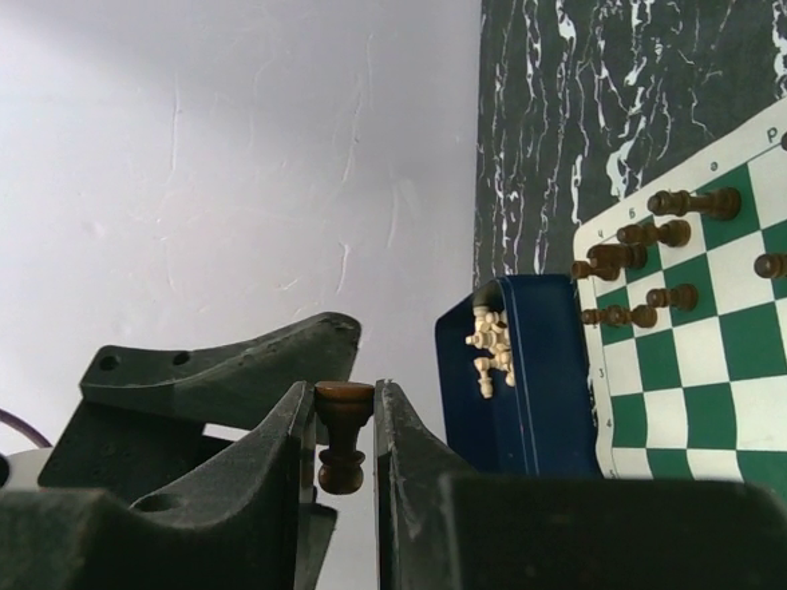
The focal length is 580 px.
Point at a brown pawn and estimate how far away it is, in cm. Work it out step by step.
Pixel: (344, 400)
Edge pixels: (344, 383), (344, 494)
Size in the image = 494 − 383 = 111 px
Real size ≈ 2.7 cm
Depth = focal length × real size / size in the image = 580 × 2.7 / 111 = 14.1 cm
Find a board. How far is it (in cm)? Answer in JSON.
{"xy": [774, 391], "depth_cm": 28.8}
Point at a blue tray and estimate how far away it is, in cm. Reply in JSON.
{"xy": [538, 420], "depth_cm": 43.7}
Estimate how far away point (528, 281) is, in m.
0.46
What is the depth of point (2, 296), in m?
0.61
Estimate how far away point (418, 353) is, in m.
0.72
